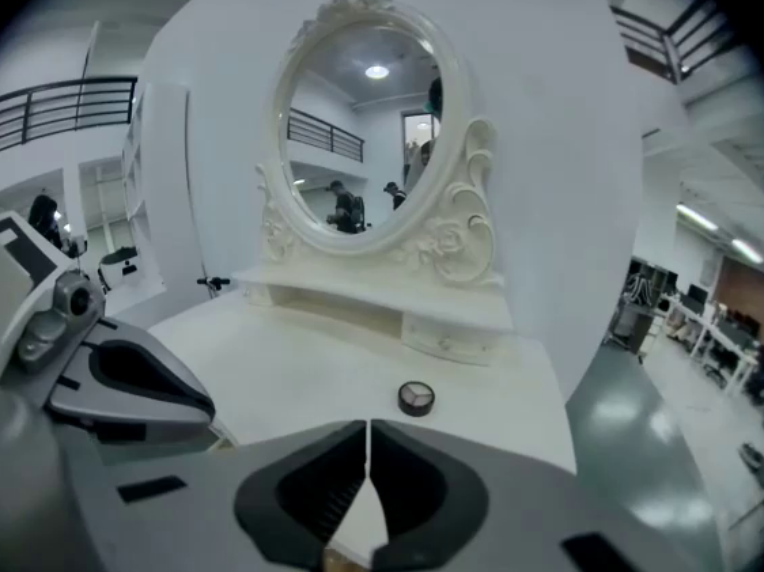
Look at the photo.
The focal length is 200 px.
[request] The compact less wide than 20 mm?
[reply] no
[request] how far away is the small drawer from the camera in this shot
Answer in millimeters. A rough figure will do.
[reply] around 328 mm
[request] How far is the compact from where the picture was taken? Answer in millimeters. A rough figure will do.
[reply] around 252 mm
